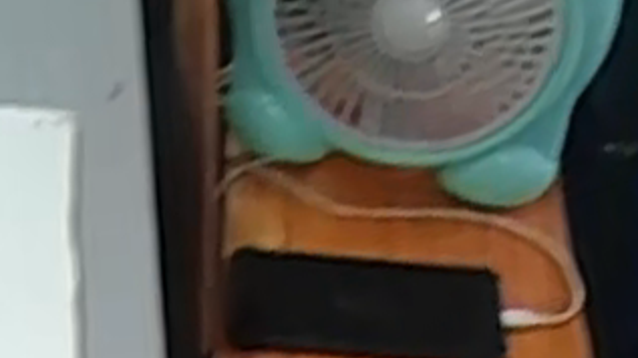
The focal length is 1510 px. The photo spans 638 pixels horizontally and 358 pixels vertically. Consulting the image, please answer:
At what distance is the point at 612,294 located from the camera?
3.634ft

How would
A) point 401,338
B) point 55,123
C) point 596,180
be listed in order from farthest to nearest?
point 596,180
point 401,338
point 55,123

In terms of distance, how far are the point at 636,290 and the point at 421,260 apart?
0.231 meters

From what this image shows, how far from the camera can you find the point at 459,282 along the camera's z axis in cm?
95.0

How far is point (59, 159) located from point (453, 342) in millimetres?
438

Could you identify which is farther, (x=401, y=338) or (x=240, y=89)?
(x=240, y=89)

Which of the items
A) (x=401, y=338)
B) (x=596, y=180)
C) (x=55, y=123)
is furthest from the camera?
(x=596, y=180)

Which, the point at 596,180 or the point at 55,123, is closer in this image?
the point at 55,123

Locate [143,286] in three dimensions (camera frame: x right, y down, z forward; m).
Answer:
(-0.101, 0.062, 0.869)

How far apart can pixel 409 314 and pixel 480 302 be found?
0.146ft

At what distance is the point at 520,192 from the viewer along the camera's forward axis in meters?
0.999

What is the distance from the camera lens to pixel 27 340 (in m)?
0.628

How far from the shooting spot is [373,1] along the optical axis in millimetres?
959

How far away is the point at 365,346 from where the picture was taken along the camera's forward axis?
0.920 meters

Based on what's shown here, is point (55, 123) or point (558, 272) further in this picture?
point (558, 272)

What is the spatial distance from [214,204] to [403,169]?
0.418 feet

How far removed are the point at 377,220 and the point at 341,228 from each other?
24 millimetres

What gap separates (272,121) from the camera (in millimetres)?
1004

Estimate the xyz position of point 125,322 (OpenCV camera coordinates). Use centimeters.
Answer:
(-11.0, 8.2, 86.1)

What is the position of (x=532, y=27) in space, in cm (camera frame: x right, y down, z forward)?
(13.2, -9.5, 94.6)

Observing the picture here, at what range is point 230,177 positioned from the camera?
1008 millimetres

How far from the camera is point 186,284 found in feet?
3.020

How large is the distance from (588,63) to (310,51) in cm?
17.7
